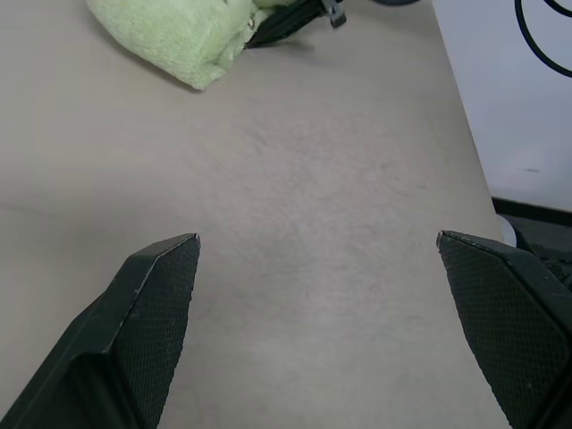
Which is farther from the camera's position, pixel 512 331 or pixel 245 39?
pixel 245 39

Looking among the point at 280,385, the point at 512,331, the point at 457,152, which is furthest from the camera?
the point at 457,152

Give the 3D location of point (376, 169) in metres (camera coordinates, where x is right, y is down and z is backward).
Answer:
(0.059, -0.031, -0.231)

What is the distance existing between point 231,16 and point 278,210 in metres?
0.14

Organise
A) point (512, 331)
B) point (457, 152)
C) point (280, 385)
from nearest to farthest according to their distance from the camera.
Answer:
point (512, 331)
point (280, 385)
point (457, 152)

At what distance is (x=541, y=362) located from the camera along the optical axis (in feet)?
0.20

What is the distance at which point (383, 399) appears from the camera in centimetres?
15.2

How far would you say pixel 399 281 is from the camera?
0.19 m

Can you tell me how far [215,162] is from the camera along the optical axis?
205mm

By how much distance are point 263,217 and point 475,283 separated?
0.404ft

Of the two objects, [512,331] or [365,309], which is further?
[365,309]

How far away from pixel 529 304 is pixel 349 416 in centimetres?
10.7

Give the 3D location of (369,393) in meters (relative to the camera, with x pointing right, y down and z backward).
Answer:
(0.036, 0.077, -0.152)

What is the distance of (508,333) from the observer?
0.07 m

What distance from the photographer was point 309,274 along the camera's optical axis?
17.7cm

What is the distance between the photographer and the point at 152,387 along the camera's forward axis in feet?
0.23

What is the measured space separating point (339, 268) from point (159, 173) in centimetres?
11.0

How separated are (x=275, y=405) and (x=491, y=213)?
18.7cm

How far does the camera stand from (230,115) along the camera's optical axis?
22.9 cm

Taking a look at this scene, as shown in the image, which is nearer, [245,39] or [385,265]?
[385,265]

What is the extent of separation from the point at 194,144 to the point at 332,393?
0.501ft

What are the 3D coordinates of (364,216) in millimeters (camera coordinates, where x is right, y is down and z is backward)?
(46, 0, -207)

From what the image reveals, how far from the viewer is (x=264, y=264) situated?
0.574 ft
